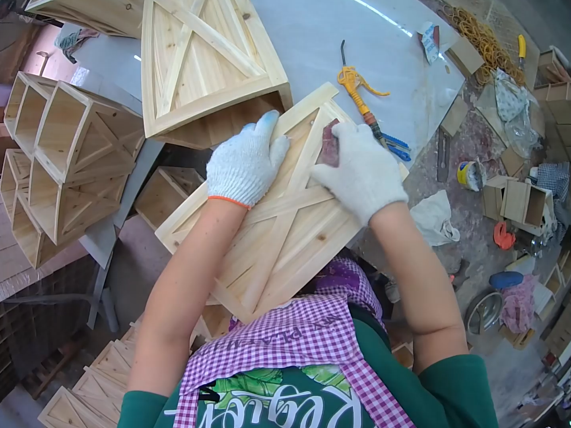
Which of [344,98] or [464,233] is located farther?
[464,233]

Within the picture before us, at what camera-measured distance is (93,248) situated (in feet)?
3.071

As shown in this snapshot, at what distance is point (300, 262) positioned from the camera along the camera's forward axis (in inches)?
15.12

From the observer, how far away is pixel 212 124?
539 mm

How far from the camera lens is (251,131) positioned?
1.091 feet

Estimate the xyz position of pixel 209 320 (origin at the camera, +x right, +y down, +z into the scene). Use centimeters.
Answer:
(-36.9, 51.9, 107.5)

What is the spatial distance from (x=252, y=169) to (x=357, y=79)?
37.9cm

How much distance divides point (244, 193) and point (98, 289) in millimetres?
1858

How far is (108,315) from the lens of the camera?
153.6 cm

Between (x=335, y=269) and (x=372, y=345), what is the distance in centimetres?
31.2

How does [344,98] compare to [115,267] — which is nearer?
[344,98]

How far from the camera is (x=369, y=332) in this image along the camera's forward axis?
0.251 metres

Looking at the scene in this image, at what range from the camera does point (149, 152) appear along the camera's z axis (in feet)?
2.679

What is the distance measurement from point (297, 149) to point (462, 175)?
48.6 centimetres

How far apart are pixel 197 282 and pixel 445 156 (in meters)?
0.655

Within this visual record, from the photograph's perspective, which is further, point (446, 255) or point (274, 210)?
point (446, 255)

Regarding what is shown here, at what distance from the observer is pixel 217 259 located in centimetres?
32.5

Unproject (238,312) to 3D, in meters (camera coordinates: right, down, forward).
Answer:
(-0.078, 0.167, 0.387)

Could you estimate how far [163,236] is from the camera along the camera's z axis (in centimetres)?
36.8

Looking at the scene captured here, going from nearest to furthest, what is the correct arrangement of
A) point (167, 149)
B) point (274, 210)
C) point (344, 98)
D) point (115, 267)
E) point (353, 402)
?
point (353, 402) < point (274, 210) < point (344, 98) < point (167, 149) < point (115, 267)

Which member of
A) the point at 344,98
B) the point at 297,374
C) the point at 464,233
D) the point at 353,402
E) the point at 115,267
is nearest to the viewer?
the point at 353,402

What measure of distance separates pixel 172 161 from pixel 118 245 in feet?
2.471

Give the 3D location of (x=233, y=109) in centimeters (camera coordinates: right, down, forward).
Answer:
(-12.2, -24.8, 53.2)
